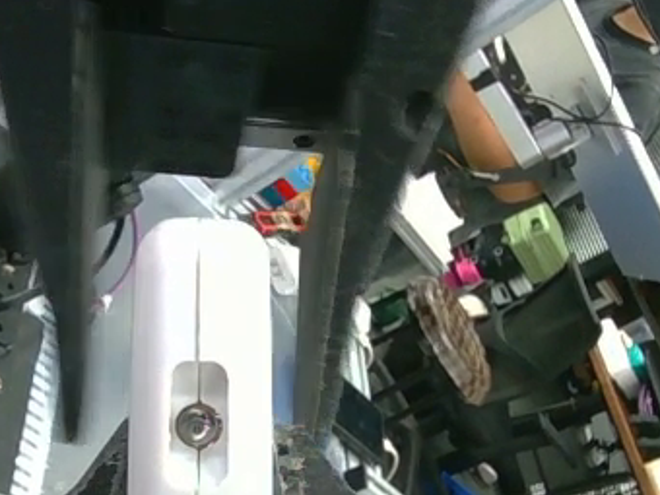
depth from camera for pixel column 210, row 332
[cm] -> about 10.0 cm
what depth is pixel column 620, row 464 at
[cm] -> about 338.9 cm
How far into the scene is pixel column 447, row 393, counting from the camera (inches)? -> about 120.0 in
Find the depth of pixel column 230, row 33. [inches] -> about 7.1 in
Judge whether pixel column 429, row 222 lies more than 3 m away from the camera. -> no
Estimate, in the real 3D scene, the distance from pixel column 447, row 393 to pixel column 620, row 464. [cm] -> about 86.6 cm
